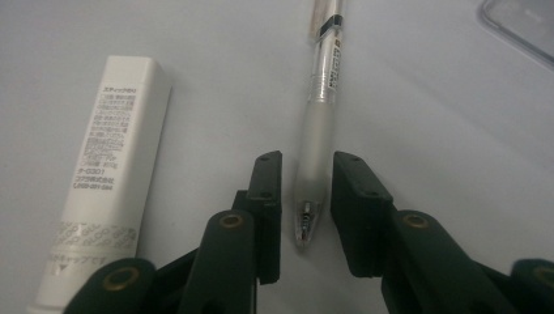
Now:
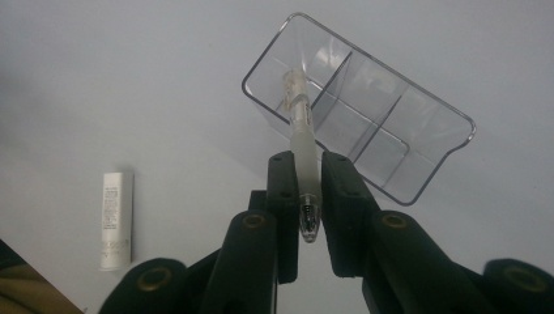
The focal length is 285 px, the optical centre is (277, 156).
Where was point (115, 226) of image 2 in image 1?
[110, 184]
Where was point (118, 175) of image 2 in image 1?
[143, 64]
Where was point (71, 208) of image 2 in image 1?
[1, 145]
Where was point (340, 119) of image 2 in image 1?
out of view
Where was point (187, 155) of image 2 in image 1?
[301, 60]
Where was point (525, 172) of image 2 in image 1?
out of view
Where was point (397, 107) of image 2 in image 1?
out of view
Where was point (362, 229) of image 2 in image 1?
on the gripper
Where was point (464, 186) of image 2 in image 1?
out of view
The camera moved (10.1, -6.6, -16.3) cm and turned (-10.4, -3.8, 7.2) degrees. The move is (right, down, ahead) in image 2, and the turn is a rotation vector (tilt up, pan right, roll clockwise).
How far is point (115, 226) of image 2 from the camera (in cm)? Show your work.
Match in image 1: (110, 184)
Lens distortion: small
Without the rotation = (110, 184) rotated by (10.4, 3.8, -7.2) degrees = (137, 151)
Shift in y = 151 - 226 = -75 px
Pixels from centre = 151 - 156 = -5 px
Depth = (focal length * move down - pixels from centre * move ahead) / shift = (285 * (-6.6) - (-5) * (-16.3)) / (-75) = (-1881 - 81.5) / (-75) = -1962.5 / (-75) = 26.2 cm
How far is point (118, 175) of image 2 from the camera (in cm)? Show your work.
Match in image 1: (143, 64)
Lens distortion: small
Without the rotation = (143, 64) rotated by (10.4, 3.8, -7.2) degrees = (143, 25)
Shift in y = 25 - 175 = -150 px
Pixels from centre = 25 - 156 = -131 px
Depth = (focal length * move down - pixels from centre * move ahead) / shift = (285 * (-6.6) - (-131) * (-16.3)) / (-150) = (-1881 - 2135.3) / (-150) = -4016.3 / (-150) = 26.8 cm
